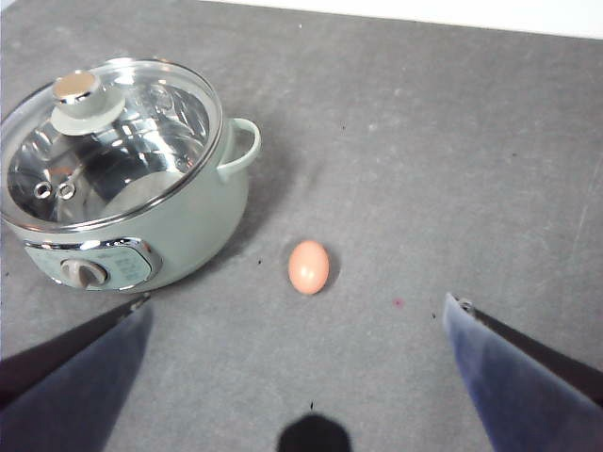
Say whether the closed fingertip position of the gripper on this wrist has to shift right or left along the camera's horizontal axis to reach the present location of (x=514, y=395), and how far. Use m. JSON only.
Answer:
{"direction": "right", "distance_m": 0.048}

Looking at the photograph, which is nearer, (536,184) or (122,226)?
(122,226)

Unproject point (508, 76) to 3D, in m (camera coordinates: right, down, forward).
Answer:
(0.289, -0.215, 0.620)

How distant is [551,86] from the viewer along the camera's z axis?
1.967 ft

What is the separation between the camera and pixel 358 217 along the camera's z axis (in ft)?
1.652

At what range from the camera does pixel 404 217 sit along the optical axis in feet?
1.630

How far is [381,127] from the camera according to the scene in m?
0.586

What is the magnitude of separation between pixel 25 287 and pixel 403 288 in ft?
1.398

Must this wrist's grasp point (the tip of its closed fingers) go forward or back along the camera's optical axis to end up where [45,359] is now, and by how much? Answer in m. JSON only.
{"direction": "back", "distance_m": 0.048}

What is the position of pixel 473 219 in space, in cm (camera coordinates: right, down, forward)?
(18.8, -0.6, 48.6)

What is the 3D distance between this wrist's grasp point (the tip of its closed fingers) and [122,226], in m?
0.283

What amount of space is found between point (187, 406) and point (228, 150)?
248 millimetres

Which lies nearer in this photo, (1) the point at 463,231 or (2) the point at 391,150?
(1) the point at 463,231

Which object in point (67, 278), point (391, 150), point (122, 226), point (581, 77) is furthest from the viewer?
point (581, 77)

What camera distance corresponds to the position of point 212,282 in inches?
18.56

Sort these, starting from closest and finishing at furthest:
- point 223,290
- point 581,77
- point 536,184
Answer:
point 223,290, point 536,184, point 581,77

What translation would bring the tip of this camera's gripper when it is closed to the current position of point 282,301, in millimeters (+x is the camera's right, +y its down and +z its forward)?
(-28, 56, 317)

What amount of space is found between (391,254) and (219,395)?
22.8 centimetres

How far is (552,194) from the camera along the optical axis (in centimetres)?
49.5

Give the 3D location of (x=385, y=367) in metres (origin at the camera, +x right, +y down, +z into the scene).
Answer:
(0.072, 0.135, 0.401)

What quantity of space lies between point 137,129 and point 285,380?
0.327 m

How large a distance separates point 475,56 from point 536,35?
0.111 m

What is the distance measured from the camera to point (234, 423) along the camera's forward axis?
38.6 cm

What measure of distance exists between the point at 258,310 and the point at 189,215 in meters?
0.125

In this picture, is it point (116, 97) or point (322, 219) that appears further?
point (322, 219)

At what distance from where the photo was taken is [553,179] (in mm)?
508

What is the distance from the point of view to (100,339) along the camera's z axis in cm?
9.6
